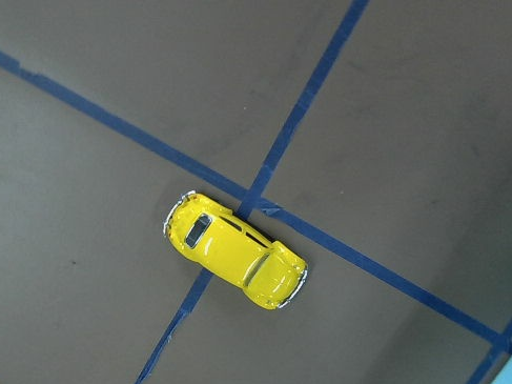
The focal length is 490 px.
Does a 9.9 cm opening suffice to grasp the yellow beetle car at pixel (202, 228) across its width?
Yep.
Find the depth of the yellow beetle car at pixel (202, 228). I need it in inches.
13.7 in.
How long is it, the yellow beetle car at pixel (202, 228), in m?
0.114 m.
